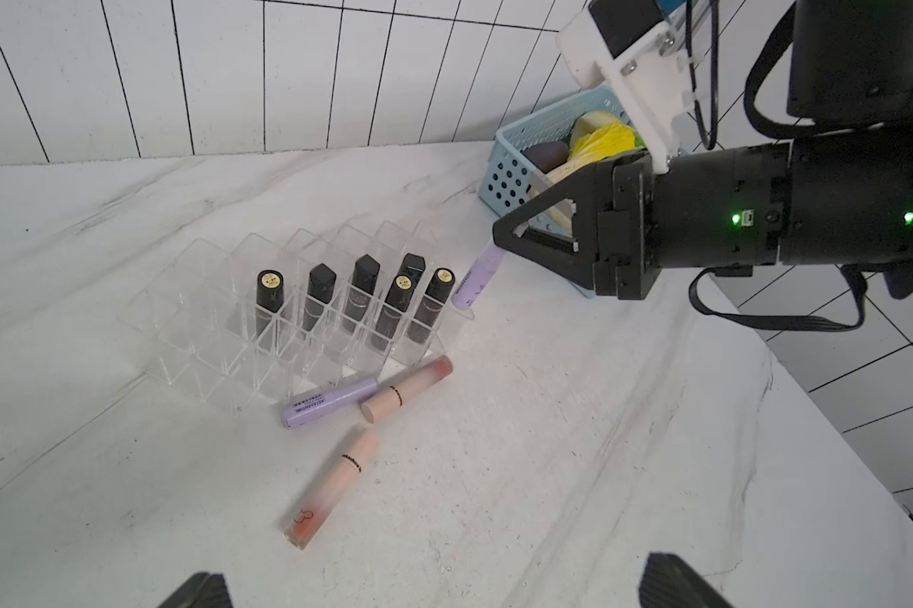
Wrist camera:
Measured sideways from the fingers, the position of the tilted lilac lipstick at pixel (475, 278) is 0.04 m right.
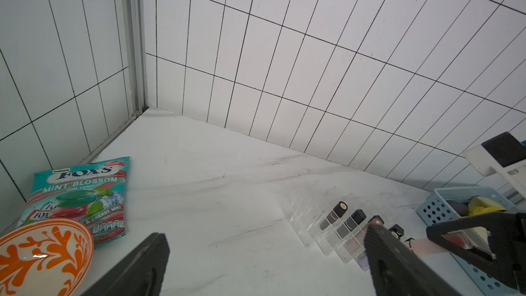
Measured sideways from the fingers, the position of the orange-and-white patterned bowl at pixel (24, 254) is 0.29 m left.
